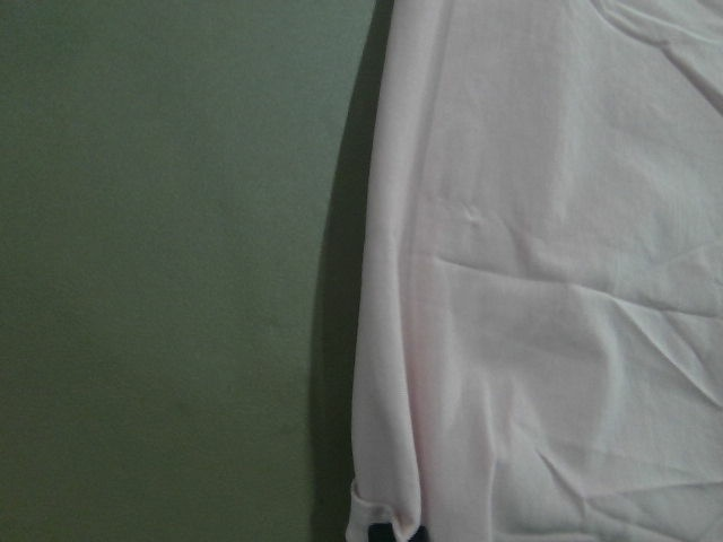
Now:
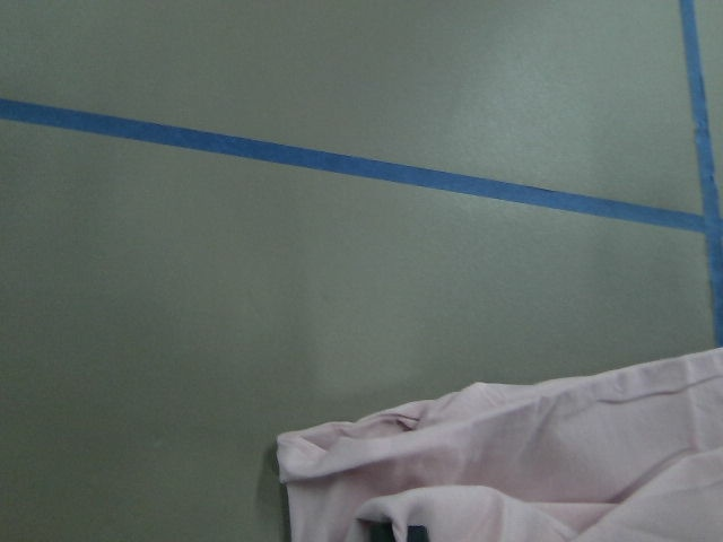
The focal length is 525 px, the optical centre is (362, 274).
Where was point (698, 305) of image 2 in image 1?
out of view
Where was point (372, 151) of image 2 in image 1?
out of view
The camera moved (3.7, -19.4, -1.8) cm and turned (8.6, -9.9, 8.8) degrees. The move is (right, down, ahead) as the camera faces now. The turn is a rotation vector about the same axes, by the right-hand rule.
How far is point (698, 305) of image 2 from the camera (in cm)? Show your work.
Match in image 1: out of view, so can't triangulate
Estimated depth ~ 26.9 cm
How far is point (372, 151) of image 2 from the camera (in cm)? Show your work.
Match in image 1: out of view, so can't triangulate
Estimated depth ~ 26.6 cm
